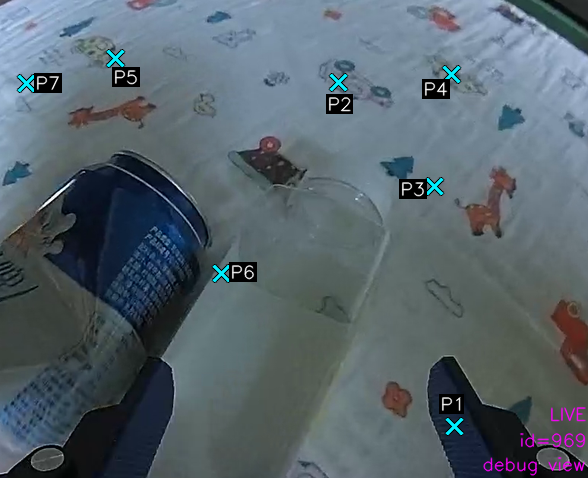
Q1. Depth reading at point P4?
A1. Approximately 29.1 cm

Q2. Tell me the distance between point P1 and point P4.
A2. Approximately 25.9 cm

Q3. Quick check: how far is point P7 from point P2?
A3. Approximately 21.1 cm

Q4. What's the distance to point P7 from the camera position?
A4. Approximately 27.2 cm

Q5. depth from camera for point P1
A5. Approximately 9.5 cm

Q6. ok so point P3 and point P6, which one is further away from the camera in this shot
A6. Point P3

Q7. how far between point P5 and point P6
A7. Approximately 18.4 cm

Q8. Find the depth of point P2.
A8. Approximately 27.7 cm

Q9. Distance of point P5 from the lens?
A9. Approximately 28.5 cm

